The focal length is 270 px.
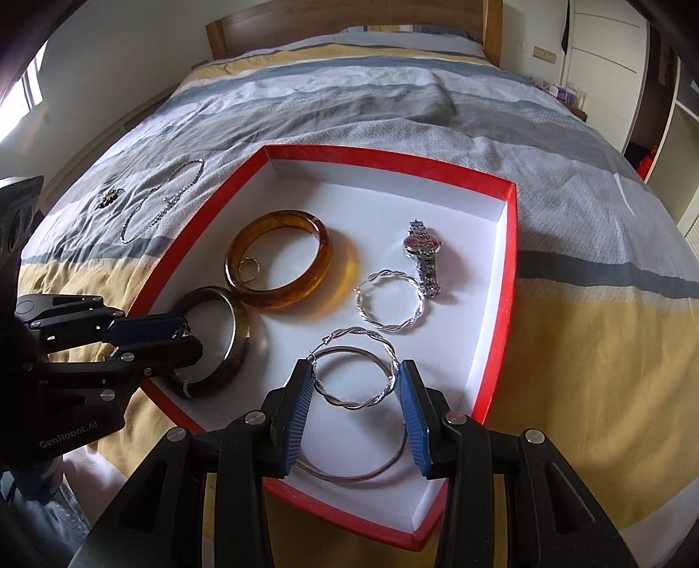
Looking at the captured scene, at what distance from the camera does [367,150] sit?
17.4 cm

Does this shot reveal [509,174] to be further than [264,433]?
Yes

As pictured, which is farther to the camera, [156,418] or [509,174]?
[509,174]

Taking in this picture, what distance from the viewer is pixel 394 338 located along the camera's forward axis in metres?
0.143

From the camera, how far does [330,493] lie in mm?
105

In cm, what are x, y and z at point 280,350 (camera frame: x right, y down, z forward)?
(-4.3, 3.0, 14.6)

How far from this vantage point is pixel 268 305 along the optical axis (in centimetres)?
15.4

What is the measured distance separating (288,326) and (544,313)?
0.503ft

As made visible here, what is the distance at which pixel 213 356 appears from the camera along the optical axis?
0.147 metres

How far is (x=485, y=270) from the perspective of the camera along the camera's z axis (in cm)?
15.7

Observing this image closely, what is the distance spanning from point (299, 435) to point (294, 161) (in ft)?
0.676

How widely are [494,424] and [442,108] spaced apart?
15.23 inches

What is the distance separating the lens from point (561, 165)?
0.213m

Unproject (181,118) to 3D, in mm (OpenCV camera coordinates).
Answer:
(-503, -520, 525)

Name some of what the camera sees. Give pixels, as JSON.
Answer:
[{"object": "twisted hoop", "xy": [356, 372]}]

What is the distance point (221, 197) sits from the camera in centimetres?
18.1

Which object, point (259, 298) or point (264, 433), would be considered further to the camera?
point (259, 298)

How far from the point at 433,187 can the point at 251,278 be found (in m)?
0.141
